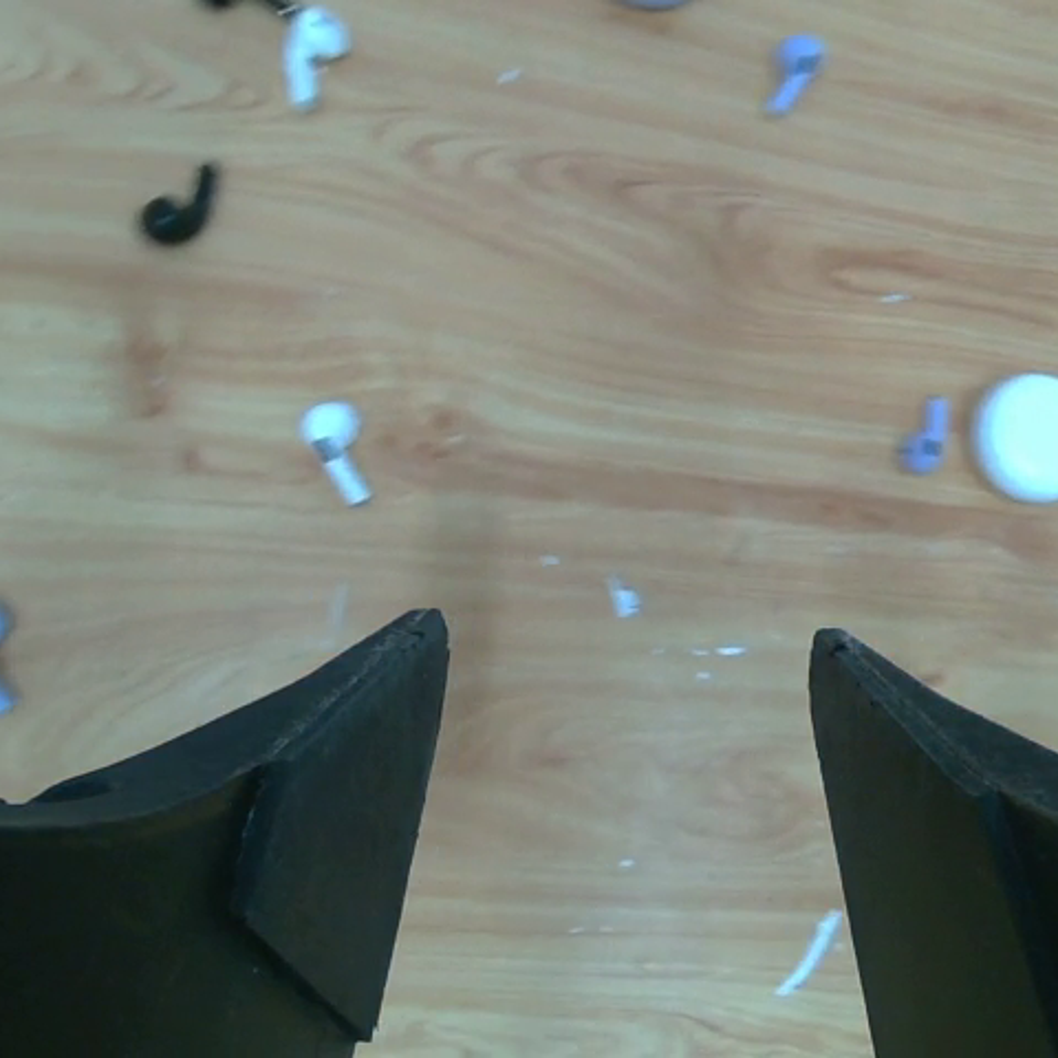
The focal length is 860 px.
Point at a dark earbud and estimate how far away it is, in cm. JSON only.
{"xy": [168, 221], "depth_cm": 26.8}
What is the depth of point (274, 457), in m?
0.273
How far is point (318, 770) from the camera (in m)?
0.091
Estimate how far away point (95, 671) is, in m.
0.253
